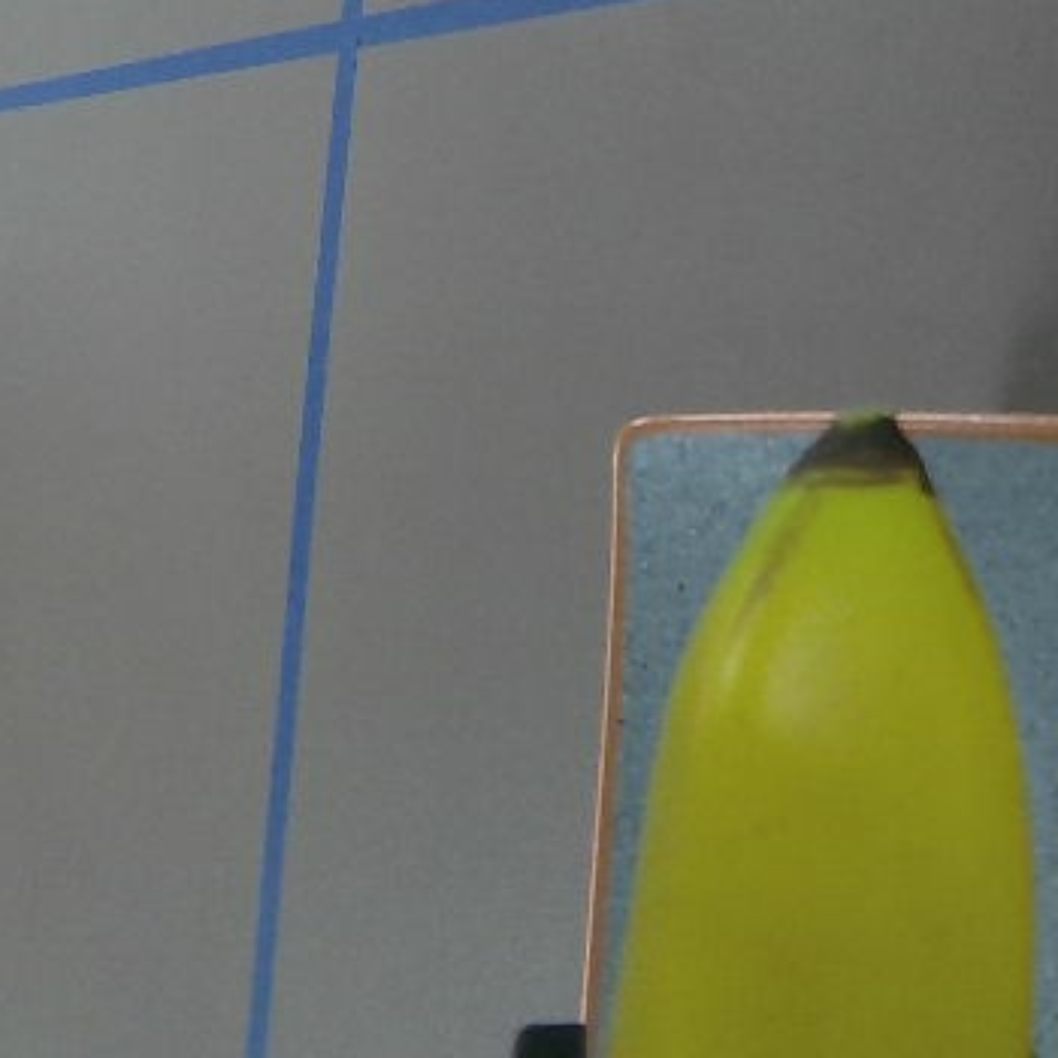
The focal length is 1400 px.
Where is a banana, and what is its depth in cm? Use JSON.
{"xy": [835, 863], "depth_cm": 12.7}
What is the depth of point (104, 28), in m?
0.548
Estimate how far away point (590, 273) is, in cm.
35.7
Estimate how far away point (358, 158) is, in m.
0.429
